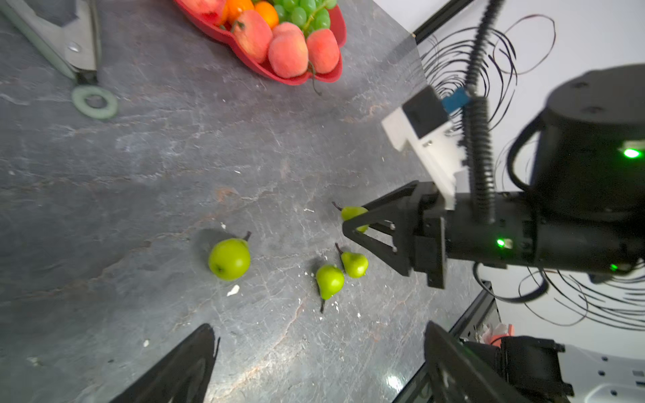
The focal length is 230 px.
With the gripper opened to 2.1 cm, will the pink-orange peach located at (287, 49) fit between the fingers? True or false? false
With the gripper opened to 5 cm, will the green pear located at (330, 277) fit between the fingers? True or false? true
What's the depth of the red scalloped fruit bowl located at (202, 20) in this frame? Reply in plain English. From the lens, the red scalloped fruit bowl located at (202, 20) is about 17.9 cm away.
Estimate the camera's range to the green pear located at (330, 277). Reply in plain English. The distance between the lens and the green pear located at (330, 277) is 24.1 cm.
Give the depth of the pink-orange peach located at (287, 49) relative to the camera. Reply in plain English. The camera is separated from the pink-orange peach located at (287, 49) by 22.3 cm.
